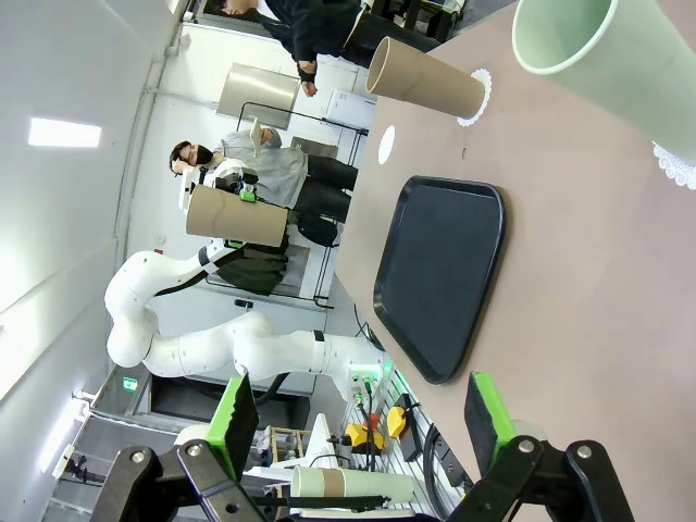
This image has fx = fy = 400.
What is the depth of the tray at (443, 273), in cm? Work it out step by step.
True size ≈ 26.5 cm
Edge pixels: (411, 360), (462, 180)
Apparent size = √((462 - 411)² + (360 - 180)²) = 187 px
Distance from the camera = focal length × true size / apparent size = 400 × 26.5 / 187 = 56.7 cm
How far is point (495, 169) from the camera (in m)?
0.467
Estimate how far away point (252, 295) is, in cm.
443.0
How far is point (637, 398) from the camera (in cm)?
22.4
